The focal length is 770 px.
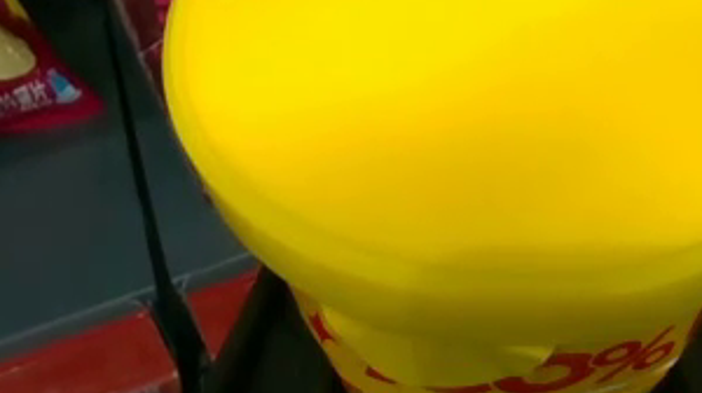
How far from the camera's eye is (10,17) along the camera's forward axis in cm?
48.8

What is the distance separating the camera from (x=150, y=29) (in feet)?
1.064

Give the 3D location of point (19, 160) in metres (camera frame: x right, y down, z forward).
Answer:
(-0.194, -0.021, 0.472)

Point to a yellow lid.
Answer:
(497, 76)

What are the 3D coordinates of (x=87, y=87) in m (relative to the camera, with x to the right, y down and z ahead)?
(-0.162, -0.068, 0.494)

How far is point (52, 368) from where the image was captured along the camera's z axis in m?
0.368

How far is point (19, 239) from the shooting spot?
0.422m

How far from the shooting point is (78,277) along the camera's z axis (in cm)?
39.5

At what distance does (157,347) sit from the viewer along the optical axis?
0.375 meters

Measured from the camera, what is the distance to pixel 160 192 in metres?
0.433

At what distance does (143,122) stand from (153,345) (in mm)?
162

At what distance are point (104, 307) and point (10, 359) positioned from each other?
0.153 feet

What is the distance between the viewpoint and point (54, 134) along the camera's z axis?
48.5cm

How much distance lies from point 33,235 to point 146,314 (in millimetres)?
96
